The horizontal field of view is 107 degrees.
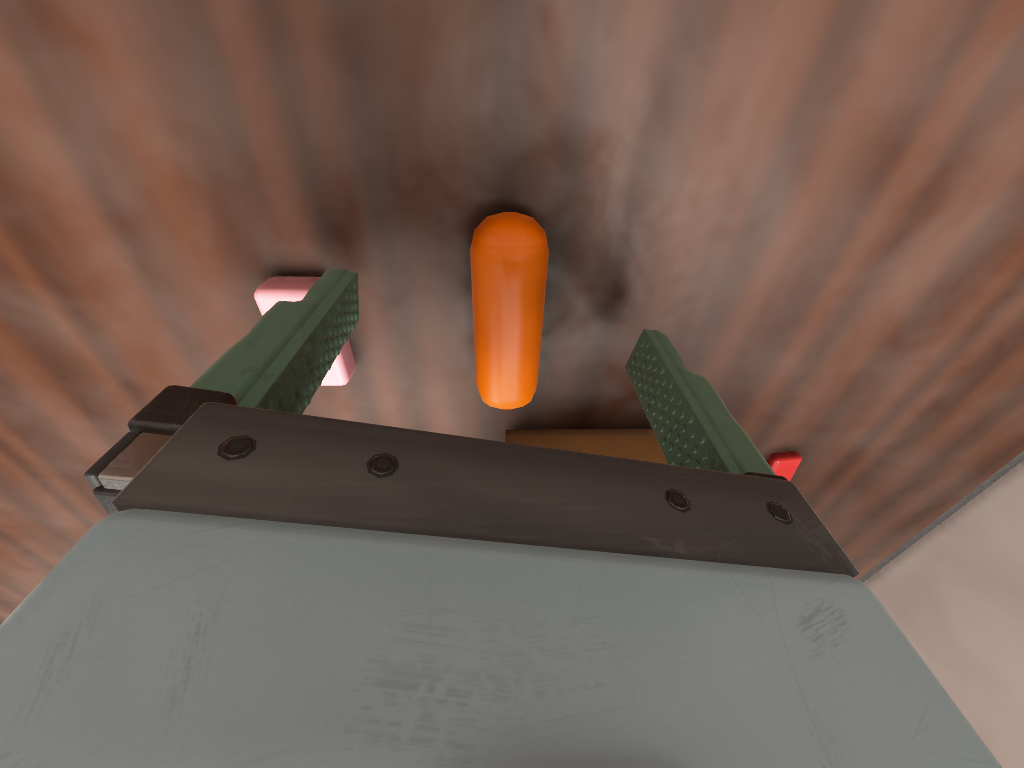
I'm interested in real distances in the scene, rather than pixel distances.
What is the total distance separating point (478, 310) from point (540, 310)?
25 millimetres

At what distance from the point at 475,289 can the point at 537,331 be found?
0.031 meters

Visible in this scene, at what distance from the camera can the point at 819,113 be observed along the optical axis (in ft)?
0.440

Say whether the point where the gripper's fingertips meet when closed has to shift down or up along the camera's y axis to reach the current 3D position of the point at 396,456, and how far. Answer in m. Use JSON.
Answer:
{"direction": "down", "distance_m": 0.036}

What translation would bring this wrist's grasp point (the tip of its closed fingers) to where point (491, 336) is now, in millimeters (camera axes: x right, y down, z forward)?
(-5, 5, 3)

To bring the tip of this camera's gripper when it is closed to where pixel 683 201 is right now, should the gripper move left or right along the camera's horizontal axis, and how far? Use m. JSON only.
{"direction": "right", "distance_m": 0.071}

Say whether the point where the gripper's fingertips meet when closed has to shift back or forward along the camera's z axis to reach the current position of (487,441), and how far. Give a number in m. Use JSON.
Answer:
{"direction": "back", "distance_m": 0.083}

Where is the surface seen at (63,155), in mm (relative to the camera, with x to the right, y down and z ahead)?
(-160, -82, 135)

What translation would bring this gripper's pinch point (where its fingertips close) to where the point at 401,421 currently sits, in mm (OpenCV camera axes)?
(-61, 46, 70)

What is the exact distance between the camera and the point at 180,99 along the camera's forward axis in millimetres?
127

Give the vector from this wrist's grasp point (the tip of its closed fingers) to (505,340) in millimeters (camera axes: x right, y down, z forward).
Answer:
(0, 6, 3)

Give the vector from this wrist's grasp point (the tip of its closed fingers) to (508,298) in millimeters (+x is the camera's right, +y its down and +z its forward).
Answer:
(2, -8, -9)

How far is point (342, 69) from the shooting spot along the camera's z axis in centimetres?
12.3

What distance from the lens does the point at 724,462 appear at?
0.099 m

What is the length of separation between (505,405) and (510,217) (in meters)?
0.081

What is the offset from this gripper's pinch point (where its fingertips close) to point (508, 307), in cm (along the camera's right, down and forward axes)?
(0.2, -0.5, -0.6)

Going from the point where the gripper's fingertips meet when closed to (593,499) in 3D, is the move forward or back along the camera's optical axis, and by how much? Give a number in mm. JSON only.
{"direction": "back", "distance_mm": 88}

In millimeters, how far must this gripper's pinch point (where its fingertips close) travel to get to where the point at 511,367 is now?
21

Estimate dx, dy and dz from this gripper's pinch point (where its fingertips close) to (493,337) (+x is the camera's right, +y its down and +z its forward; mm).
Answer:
(-4, 5, 3)

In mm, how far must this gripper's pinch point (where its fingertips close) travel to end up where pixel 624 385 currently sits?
91
